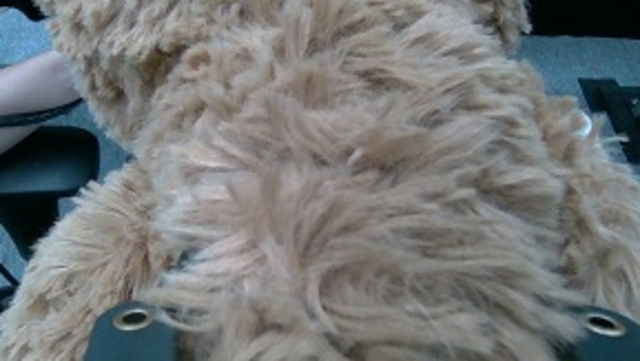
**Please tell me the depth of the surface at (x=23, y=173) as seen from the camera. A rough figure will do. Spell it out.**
Forty-nine centimetres.

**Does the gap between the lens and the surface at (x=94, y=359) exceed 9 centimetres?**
No.

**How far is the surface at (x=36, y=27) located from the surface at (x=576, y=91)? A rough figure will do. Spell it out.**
One hundred eighty-one centimetres.

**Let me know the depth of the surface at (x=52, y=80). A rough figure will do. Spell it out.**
Forty-five centimetres.

